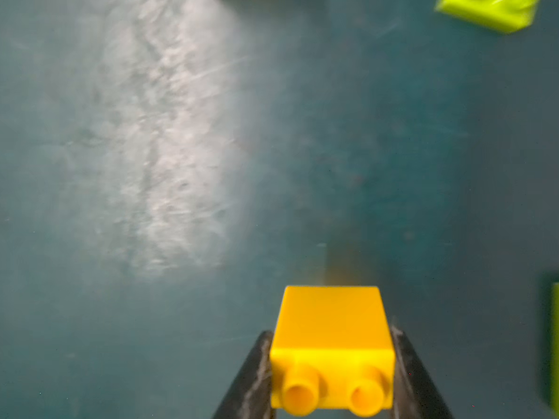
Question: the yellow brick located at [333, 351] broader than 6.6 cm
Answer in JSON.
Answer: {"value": false}

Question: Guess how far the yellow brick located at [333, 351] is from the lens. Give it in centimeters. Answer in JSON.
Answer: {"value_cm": 7.9}

